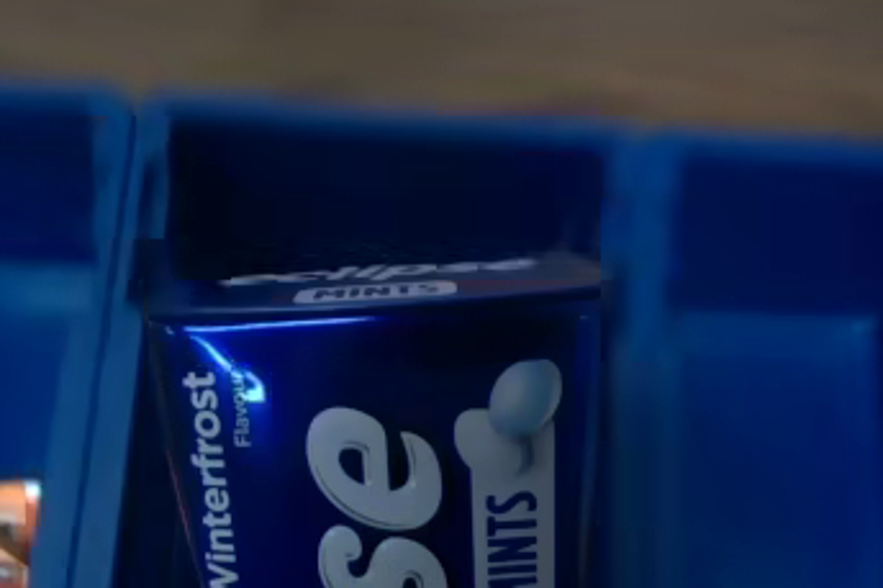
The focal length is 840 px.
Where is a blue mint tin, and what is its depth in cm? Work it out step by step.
Location: (388, 468)
Edges: (199, 569), (584, 564)
Size in pixels = √((584 - 199)² + (569 - 564)²) = 385 px
Real size ≈ 3.2 cm
Depth = focal length × real size / size in pixels = 840 × 3.2 / 385 = 7.0 cm
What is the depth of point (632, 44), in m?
0.275
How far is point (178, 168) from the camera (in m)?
0.172
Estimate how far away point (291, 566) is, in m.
0.069
